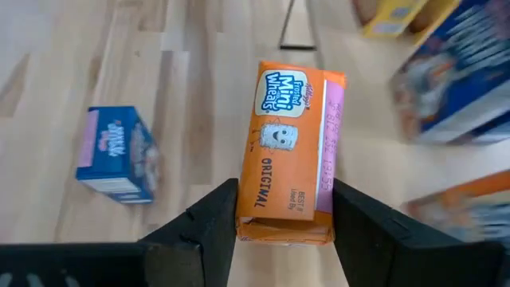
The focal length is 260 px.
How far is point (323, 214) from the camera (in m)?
0.09
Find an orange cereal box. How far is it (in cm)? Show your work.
Pixel: (291, 151)
Edge pixels: (283, 243), (298, 66)
Apparent size = √((298 − 283)² + (243 − 66)²) = 178 px
Physical size ≈ 7.2 cm
Distance from the camera = focal length × physical size / apparent size = 260 × 7.2 / 178 = 10.5 cm
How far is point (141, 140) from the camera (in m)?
0.27
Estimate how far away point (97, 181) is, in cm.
22.4
